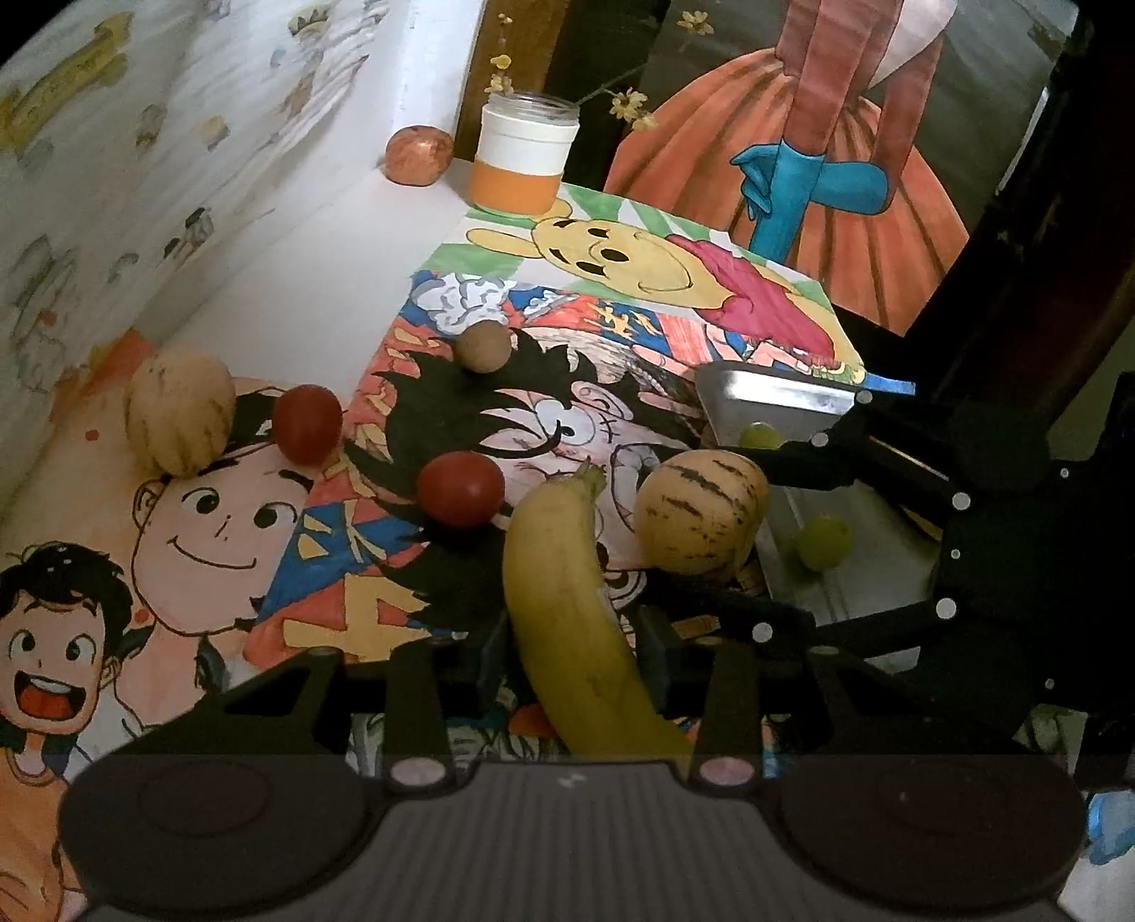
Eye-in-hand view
From the viewpoint of this photo, the orange-and-white jar is 377 millimeters away.
The physical width of the small brown fruit near (484, 346) comes out to 30 millimeters.
The image puts the metal tray at a depth of 318 millimeters.
The distance between the camera and the reddish fruit near (419, 154) comes out to 393 millimeters.
